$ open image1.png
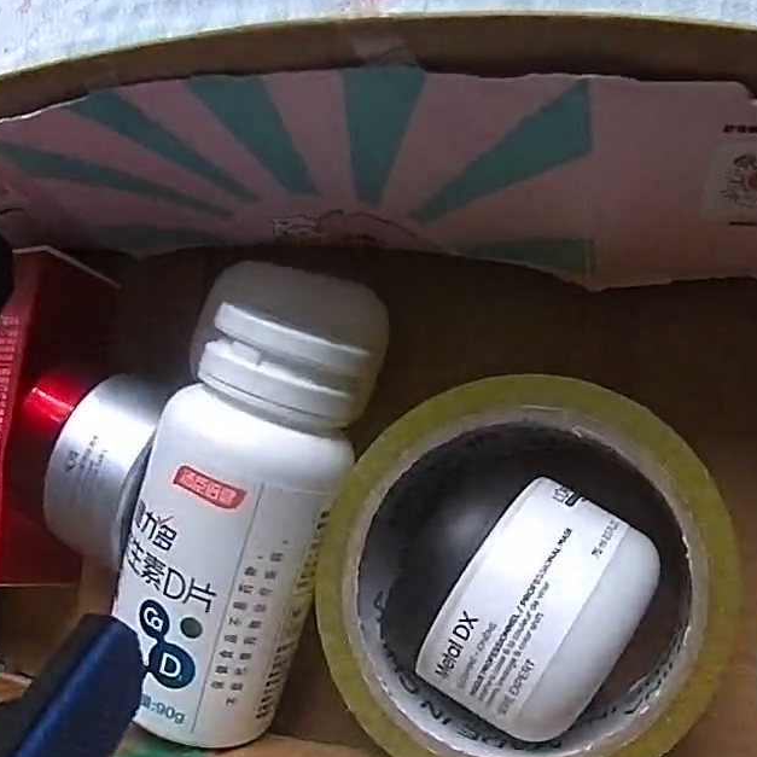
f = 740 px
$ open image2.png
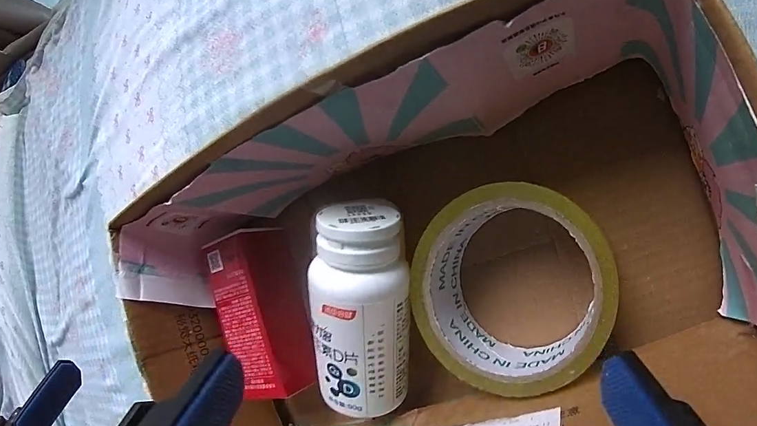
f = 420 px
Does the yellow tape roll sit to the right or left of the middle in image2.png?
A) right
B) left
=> A)
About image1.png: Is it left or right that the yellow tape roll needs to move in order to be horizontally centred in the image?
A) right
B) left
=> B)
